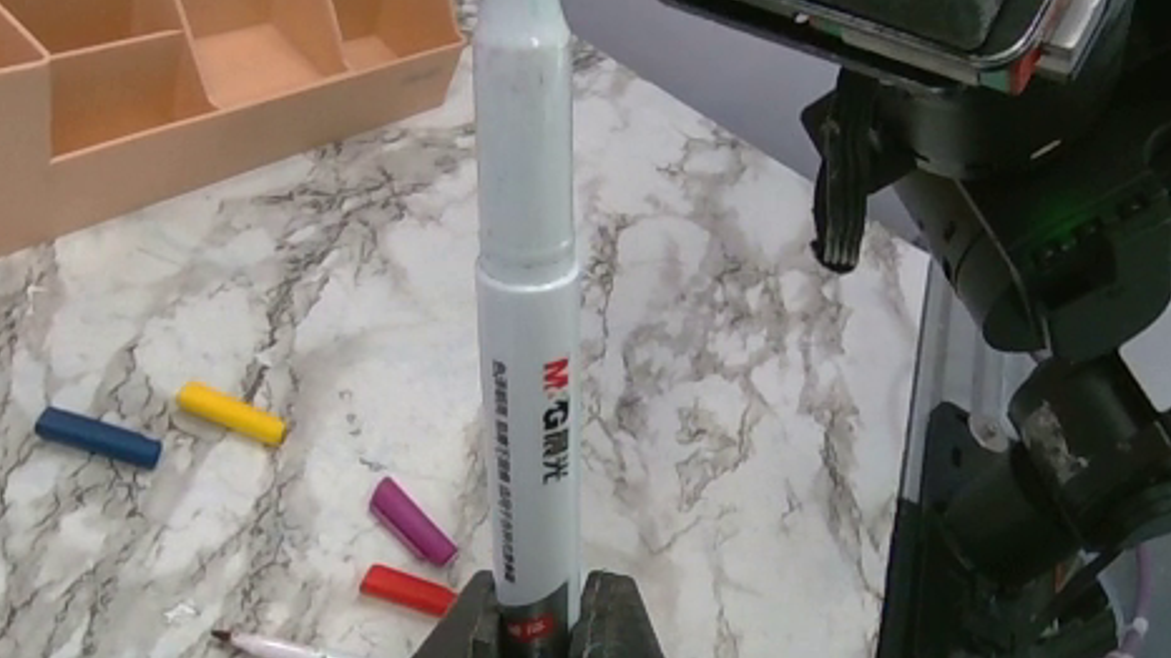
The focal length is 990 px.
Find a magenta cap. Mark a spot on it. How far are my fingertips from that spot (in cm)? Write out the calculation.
Where the fingertips would meet: pixel (549, 597), depth: about 14.9 cm
Magenta cap: pixel (400, 513), depth: about 39.3 cm
Ahead = object depth - fingertip depth = 39.3 - 14.9 = 24.4 cm
Right of the fingertips: about -7.1 cm
Down from the fingertips: about -0.3 cm
Total distance = sqrt(ahead^2 + right^2 + down^2) = sqrt(24.4^2 + (-7.1)^2 + (-0.3)^2) = 25.4 cm
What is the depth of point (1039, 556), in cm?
49.2
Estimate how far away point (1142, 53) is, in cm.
21.8
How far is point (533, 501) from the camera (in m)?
0.104
